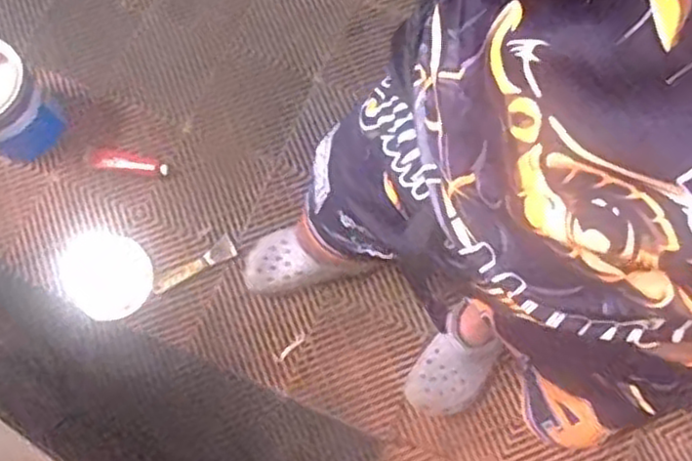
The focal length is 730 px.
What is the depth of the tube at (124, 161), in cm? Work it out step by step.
Edge pixels: (89, 157), (168, 166)
True size across the line of sight ≈ 16.3 cm
Apparent size = sqrt((168 - 89)^2 + (166 - 157)^2) = 80 px
Distance = focal length * true size / apparent size = 730 * 16.3 / 80 = 148.7 cm
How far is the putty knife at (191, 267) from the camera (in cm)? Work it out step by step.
Edge pixels: (153, 294), (234, 242)
True size across the line of sight ≈ 18.7 cm
Apparent size = sqrt((234 - 153)^2 + (294 - 242)^2) = 96 px
Distance = focal length * true size / apparent size = 730 * 18.7 / 96 = 142.2 cm
